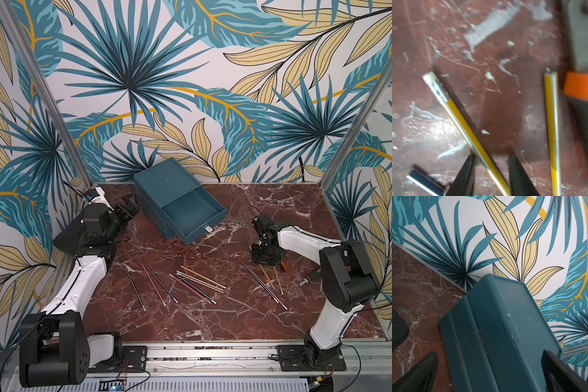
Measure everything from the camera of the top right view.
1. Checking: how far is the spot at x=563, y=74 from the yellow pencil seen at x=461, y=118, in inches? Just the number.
2.9
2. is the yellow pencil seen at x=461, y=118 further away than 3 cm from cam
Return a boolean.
true
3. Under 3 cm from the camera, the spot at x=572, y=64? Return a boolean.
false
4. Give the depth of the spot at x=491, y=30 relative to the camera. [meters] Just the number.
0.066
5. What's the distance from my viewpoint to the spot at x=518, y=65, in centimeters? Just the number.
7.2
